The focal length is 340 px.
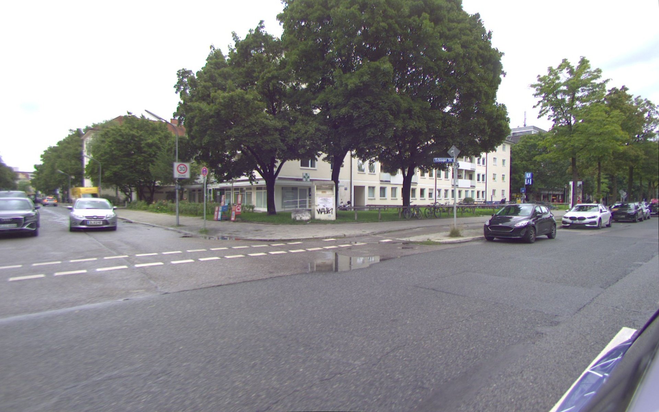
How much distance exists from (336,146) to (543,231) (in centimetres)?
1034

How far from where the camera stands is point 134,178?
139 feet

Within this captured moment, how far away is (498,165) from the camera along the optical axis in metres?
64.8

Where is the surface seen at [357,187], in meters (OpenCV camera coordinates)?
(3.98, -1.76, 41.55)

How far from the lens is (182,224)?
19.2 m

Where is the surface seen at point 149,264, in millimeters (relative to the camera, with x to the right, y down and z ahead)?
(-4075, 1404, 7922)

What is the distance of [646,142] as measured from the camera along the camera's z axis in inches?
1414

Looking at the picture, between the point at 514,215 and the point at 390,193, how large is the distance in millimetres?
30472

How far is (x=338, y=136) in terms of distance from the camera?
60.6 ft

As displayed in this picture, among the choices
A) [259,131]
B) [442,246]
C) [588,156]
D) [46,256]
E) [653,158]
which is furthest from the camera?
[653,158]

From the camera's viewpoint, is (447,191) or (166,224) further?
(447,191)

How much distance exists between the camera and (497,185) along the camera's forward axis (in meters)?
64.8

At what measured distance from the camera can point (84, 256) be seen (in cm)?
897

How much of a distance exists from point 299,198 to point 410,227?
18.8m

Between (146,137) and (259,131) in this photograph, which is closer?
(259,131)

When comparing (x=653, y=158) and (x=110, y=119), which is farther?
(x=110, y=119)

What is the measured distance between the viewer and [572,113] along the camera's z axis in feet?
83.8

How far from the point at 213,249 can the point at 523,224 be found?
35.7 feet

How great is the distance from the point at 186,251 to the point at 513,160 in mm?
75935

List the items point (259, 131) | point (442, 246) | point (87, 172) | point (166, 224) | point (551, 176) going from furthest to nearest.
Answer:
1. point (551, 176)
2. point (87, 172)
3. point (166, 224)
4. point (259, 131)
5. point (442, 246)

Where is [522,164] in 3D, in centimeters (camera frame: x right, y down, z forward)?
(4099, -743, 7079)

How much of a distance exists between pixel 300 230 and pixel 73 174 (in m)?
78.1

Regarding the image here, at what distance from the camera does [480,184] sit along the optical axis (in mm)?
59831
